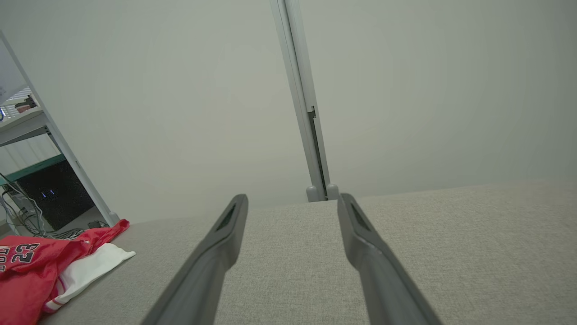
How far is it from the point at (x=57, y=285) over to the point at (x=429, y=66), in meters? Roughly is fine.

Around 0.89 m

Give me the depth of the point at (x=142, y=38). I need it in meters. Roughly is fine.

Around 0.67 m

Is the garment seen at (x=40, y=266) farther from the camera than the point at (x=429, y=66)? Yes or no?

No

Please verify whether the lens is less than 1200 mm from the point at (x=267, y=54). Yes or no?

Yes

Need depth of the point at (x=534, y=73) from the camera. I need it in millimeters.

Around 521 mm

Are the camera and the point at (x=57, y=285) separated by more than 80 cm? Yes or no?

No

